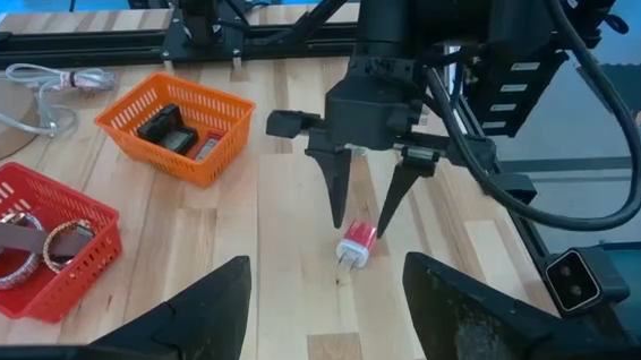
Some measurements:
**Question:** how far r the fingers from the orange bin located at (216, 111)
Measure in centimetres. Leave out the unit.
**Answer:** 39.2

